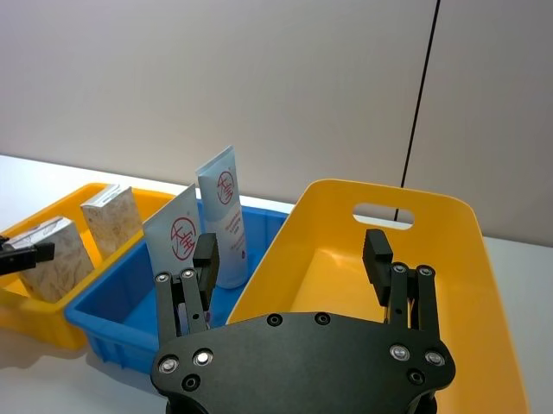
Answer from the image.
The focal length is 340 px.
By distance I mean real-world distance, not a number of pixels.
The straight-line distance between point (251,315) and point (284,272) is 90 mm.
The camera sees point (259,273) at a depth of 291 mm.
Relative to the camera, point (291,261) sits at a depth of 389 mm.
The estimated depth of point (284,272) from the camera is 365 mm.
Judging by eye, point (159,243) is 266 mm from the camera.
